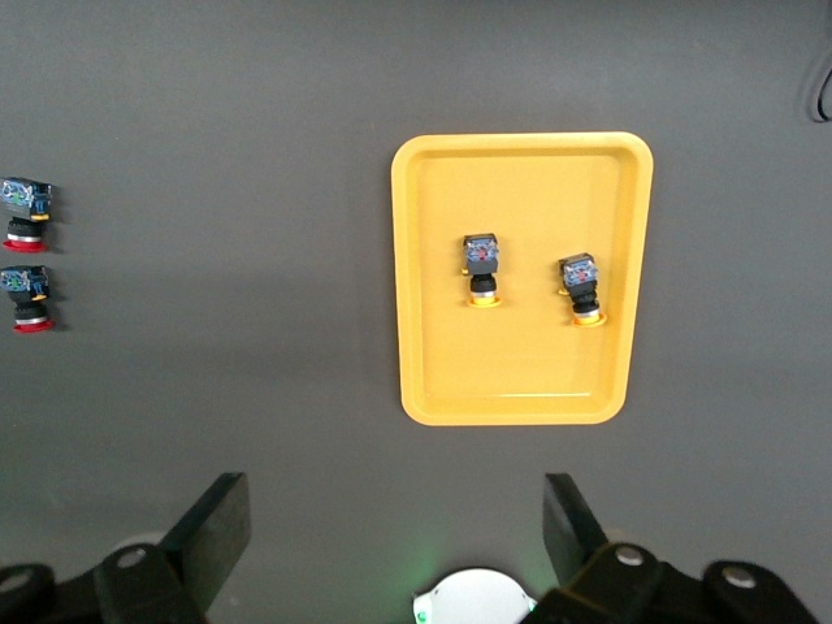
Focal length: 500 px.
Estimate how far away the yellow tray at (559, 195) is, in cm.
57.4
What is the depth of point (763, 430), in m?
0.630
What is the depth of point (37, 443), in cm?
67.6
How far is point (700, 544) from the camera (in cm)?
69.2
